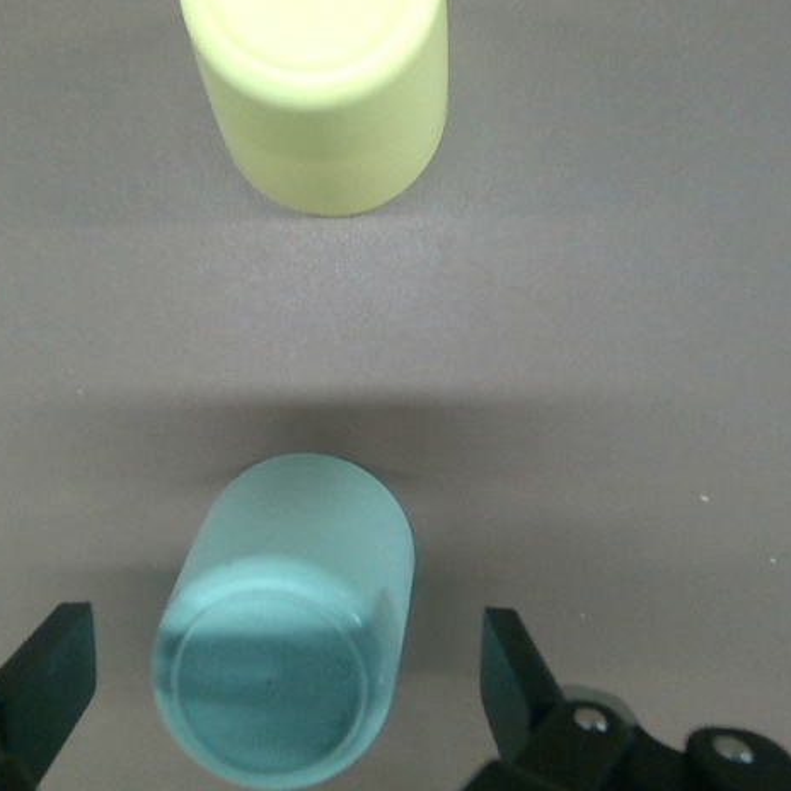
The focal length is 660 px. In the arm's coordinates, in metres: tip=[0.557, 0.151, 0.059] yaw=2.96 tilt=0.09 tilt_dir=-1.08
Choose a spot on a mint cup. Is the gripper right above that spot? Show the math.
Mint cup: pixel (282, 640)
Where the gripper would land: (295, 624)
Error right in the picture ≈ -0.001 m
Error up in the picture ≈ 0.005 m, ignoring height (the point only appears below the landing spot because of the viewpoint)
Picture right, in the arm's axes = (cos(yaw), sin(yaw)) = (cos(2.96), sin(2.96)) = (-0.984, 0.181)
Picture up, in the arm's axes = (-sin(yaw), cos(yaw)) = (-0.181, -0.984)
Move = error right * picture right + error up * picture up = -0.001 * (-0.984, 0.181) + 0.005 * (-0.181, -0.984) = (0.000, -0.005) m
Target = tip + move = (0.557, 0.151) + (0.000, -0.005) = (0.557, 0.146) m
Length of the move = sqrt(0.000^2 + (-0.005)^2) = 0.005 m
Lined up (within 0.02 m)? 0.005 < 0.02, so yes
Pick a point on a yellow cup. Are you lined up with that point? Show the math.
Yellow cup: pixel (316, 77)
Where the gripper would land: (295, 624)
Error right in the picture ≈ 0.007 m
Error up in the picture ≈ 0.126 m
Picture right, in the arm's axes = (cos(yaw), sin(yaw)) = (cos(2.96), sin(2.96)) = (-0.984, 0.181)
Picture up, in the arm's axes = (-sin(yaw), cos(yaw)) = (-0.181, -0.984)
Move = error right * picture right + error up * picture up = 0.007 * (-0.984, 0.181) + 0.126 * (-0.181, -0.984) = (-0.030, -0.123) m
Target = tip + move = (0.557, 0.151) + (-0.030, -0.123) = (0.527, 0.028) m
Length of the move = sqrt((-0.030)^2 + (-0.123)^2) = 0.127 m
Lined up (within 0.02 m)? 0.127 >= 0.02, so no
